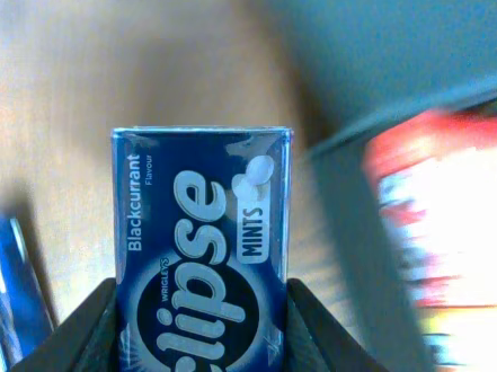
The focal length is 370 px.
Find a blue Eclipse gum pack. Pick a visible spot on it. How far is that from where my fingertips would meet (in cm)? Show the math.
Where the fingertips would meet: at (194, 299), depth ≈ 9.5 cm
Blue Eclipse gum pack: at (202, 184), depth ≈ 7.6 cm
Forward = object depth − fingertip depth = 7.6 − 9.5 = -1.9 cm
Right of the fingertips ≈ 0.2 cm
Down from the fingertips ≈ -3.1 cm
Total distance = √(forward² + right² + down²) = √((-1.9)² + 0.2² + (-3.1)²) = 3.6 cm
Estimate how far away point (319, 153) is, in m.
0.220
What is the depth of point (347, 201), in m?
0.216
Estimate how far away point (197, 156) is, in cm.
7.5
